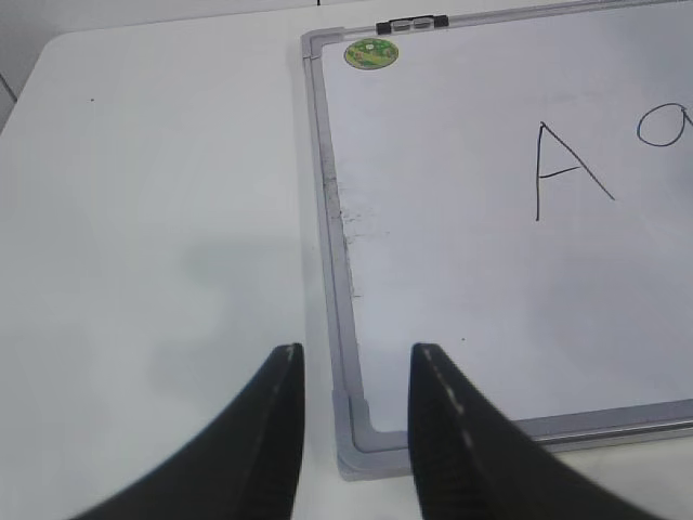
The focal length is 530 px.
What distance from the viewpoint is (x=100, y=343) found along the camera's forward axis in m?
0.347

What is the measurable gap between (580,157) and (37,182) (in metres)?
0.443

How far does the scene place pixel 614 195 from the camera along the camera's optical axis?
15.53 inches

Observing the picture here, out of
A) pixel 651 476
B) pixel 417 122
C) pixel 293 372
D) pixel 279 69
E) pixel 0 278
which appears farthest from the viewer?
pixel 279 69

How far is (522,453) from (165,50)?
0.583 meters

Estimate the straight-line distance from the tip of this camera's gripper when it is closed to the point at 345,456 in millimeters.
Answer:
184

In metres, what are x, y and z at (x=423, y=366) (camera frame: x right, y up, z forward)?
(0.015, -0.024, 0.104)

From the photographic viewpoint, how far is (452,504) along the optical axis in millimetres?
81

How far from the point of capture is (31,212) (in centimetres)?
42.6

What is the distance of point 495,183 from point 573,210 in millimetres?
59

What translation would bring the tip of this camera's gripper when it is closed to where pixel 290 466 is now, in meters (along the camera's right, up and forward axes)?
(-0.013, -0.007, -0.020)

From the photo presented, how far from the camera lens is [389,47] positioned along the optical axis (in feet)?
1.769

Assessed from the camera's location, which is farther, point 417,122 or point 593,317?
point 417,122

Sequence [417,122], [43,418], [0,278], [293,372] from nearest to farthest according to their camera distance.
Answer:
[293,372], [43,418], [0,278], [417,122]

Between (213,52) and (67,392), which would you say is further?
(213,52)

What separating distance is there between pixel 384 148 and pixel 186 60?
24.8 cm

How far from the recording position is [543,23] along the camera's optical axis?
547 mm

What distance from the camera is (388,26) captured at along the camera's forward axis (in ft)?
1.846

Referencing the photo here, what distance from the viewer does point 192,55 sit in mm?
556

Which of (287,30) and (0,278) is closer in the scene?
(0,278)

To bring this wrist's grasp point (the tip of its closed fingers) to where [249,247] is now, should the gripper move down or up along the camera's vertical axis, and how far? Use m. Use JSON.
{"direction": "up", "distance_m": 0.032}

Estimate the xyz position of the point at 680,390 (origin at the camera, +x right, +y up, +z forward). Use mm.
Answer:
(187, -83, 300)

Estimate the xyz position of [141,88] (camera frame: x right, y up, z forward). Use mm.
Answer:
(-200, 150, 524)

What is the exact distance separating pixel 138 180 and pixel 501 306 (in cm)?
30.4

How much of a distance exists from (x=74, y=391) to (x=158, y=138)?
23.5 cm

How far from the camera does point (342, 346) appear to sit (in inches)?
13.10

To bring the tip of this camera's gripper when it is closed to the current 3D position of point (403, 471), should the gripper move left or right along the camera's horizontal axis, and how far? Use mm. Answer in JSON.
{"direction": "right", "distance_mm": 27}
